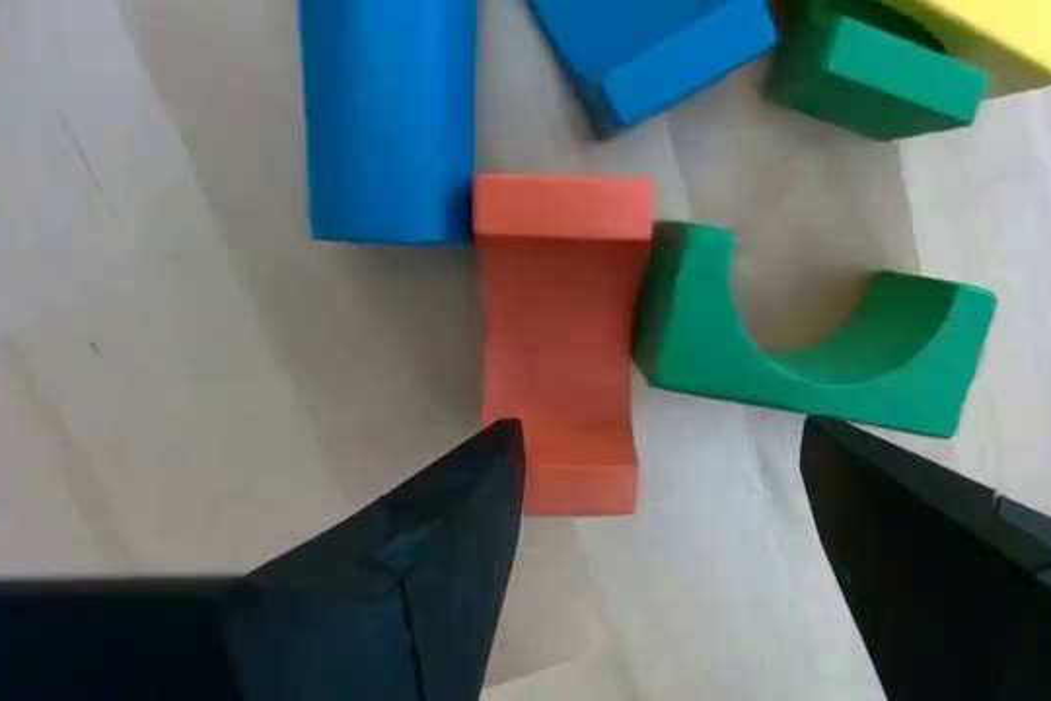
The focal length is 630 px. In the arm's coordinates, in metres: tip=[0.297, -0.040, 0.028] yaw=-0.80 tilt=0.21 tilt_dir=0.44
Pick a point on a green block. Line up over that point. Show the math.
Green block: at (870, 78)
Going straight down, the gripper lands at: (646, 438)
Offset right in the image ≈ 0.035 m
Offset up in the image ≈ 0.063 m
Image right, in the arm's axes = (cos(yaw), sin(yaw)) = (cos(-0.80), sin(-0.80)) = (0.697, -0.717)
Image up, in the arm's axes = (-sin(yaw), cos(yaw)) = (0.717, 0.697)
Move = offset right * image right + offset up * image up = 0.035 * (0.697, -0.717) + 0.063 * (0.717, 0.697) = (0.070, 0.019) m
Target = tip + move = (0.297, -0.040) + (0.070, 0.019) = (0.367, -0.021) m
Distance to move = sqrt(0.070^2 + 0.019^2) = 0.073 m
Lined up before the move (within 0.02 m)? 0.073 >= 0.02, so no
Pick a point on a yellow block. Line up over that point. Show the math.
Yellow block: at (1022, 37)
Going straight down, the gripper lands at: (646, 438)
Offset right in the image ≈ 0.060 m
Offset up in the image ≈ 0.071 m
Image right, in the arm's axes = (cos(yaw), sin(yaw)) = (cos(-0.80), sin(-0.80)) = (0.697, -0.717)
Image up, in the arm's axes = (-sin(yaw), cos(yaw)) = (0.717, 0.697)
Move = offset right * image right + offset up * image up = 0.060 * (0.697, -0.717) + 0.071 * (0.717, 0.697) = (0.093, 0.006) m
Target = tip + move = (0.297, -0.040) + (0.093, 0.006) = (0.390, -0.034) m
Distance to move = sqrt(0.093^2 + 0.006^2) = 0.093 m
Lined up before the move (within 0.02 m)? 0.093 >= 0.02, so no
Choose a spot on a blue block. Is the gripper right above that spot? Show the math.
Blue block: at (388, 47)
Going straight down, the gripper lands at: (646, 438)
Offset right in the image ≈ -0.043 m
Offset up in the image ≈ 0.067 m
Image right, in the arm's axes = (cos(yaw), sin(yaw)) = (cos(-0.80), sin(-0.80)) = (0.697, -0.717)
Image up, in the arm's axes = (-sin(yaw), cos(yaw)) = (0.717, 0.697)
Move = offset right * image right + offset up * image up = -0.043 * (0.697, -0.717) + 0.067 * (0.717, 0.697) = (0.018, 0.078) m
Target = tip + move = (0.297, -0.040) + (0.018, 0.078) = (0.315, 0.038) m
Distance to move = sqrt(0.018^2 + 0.078^2) = 0.080 m
Lined up (within 0.02 m)? 0.080 >= 0.02, so no
